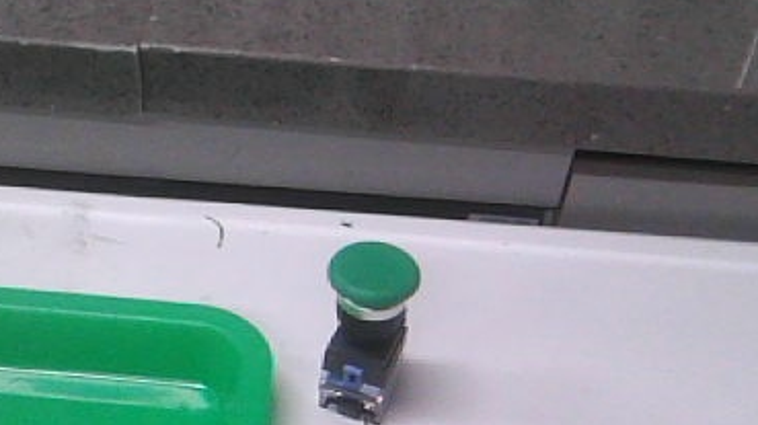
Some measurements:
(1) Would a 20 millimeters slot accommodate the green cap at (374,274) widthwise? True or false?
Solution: False
